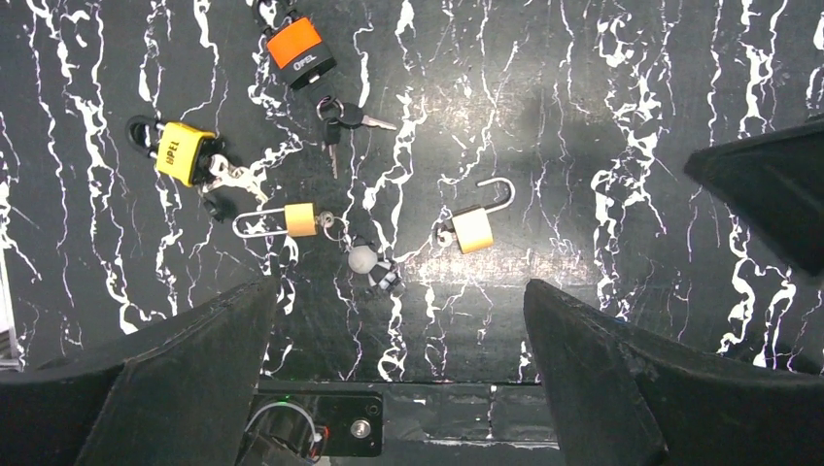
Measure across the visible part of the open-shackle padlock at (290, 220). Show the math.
Actual size ~ 9.7 cm
Edge pixels: (232, 227), (334, 216)
Size in the image = sqrt((334 - 232)**2 + (227 - 216)**2) = 103 px
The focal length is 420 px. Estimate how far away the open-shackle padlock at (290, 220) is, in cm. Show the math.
Distance = focal length * actual size / size in the image = 420 * 9.7 / 103 = 39.6 cm
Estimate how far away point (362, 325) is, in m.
0.415
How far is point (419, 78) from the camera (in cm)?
37.5
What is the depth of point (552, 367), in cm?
12.1
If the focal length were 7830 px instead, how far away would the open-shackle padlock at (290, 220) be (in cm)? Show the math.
Distance = focal length * actual size / size in the image = 7830 * 9.7 / 103 = 737.4 cm
